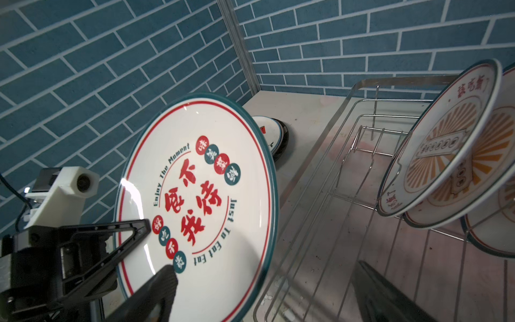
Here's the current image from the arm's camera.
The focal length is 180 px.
How far does the arm still need to advance before the fingertips are even with the lettered plate at pixel (270,128)?
A) 266 mm B) 419 mm
B) 419 mm
Is the robot's tool lined up with the lettered plate at pixel (270,128), allowing 40 mm of error?
A) No B) Yes
A) No
Q: lateral offset of the rack at pixel (435,284) from the end effector's fingertips.
A) right by 207 mm B) left by 207 mm
A) right by 207 mm
To point my fingers straight at the rack at pixel (435,284), up or down in my image?
A) up B) down
B) down
Q: fingertip offset to the Chinese-lettered plate at pixel (199,183) in gripper frame?
A) left by 55 mm, then up by 2 mm, then forward by 80 mm B) right by 55 mm, then up by 2 mm, then forward by 80 mm
A) left by 55 mm, then up by 2 mm, then forward by 80 mm
How far is the rack at pixel (435,284) in front of your fingers, counting only the direction they point?
A) 69 mm B) 128 mm
A) 69 mm
